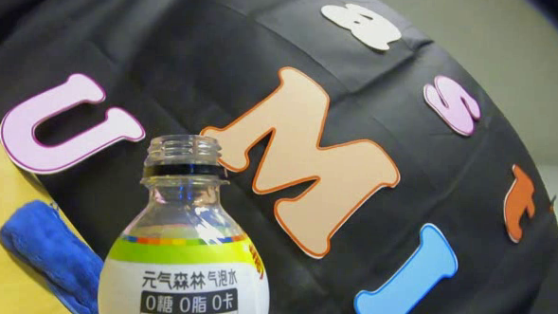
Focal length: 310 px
1. how much further back is the point at (x=400, y=177) compared to the point at (x=393, y=281)
(Unit: centimeters) A rough figure will do.
approximately 10 cm
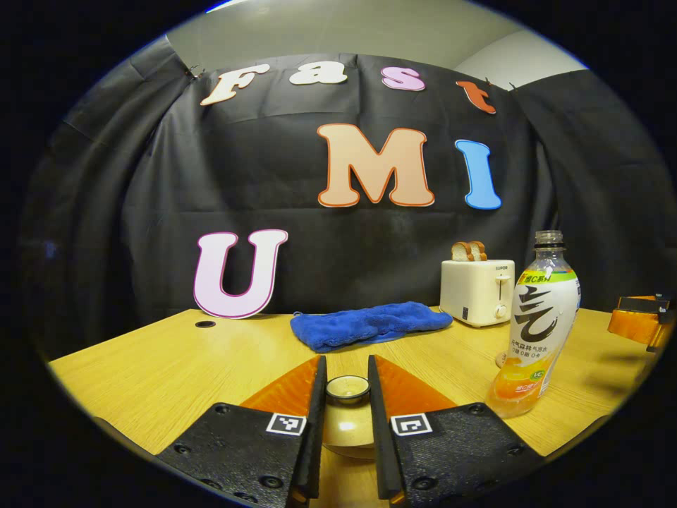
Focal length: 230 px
2. how much further back is the point at (x=455, y=149) compared to the point at (x=305, y=369)
(Unit: centimeters) A rough figure will do.
approximately 52 cm
